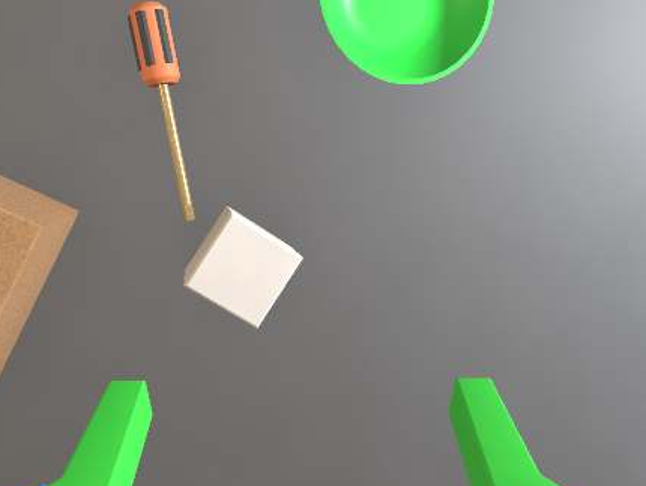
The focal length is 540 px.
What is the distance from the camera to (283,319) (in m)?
0.37

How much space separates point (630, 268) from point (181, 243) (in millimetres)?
335

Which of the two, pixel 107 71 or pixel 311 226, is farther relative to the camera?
pixel 311 226

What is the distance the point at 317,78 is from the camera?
0.35 m

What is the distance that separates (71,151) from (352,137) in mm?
176

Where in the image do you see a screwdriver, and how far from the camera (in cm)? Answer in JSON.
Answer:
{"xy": [161, 75], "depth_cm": 30.6}

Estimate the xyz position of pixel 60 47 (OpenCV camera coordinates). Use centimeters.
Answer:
(-15.4, -11.4, 31.2)

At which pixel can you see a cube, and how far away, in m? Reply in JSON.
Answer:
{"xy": [241, 268], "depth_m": 0.305}

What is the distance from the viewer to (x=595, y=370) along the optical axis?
0.43 meters

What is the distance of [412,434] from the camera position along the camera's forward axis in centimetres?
40.2

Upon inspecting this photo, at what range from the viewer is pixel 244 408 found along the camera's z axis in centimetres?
36.9

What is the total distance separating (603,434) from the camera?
441mm

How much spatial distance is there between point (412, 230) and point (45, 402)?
0.26m

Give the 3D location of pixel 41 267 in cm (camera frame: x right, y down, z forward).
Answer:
(-15.4, 1.3, 29.2)

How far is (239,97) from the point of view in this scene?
1.113ft

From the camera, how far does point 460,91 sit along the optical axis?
37.2 cm

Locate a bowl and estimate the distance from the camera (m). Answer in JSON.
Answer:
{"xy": [407, 8], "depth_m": 0.352}

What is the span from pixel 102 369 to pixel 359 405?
0.18 metres
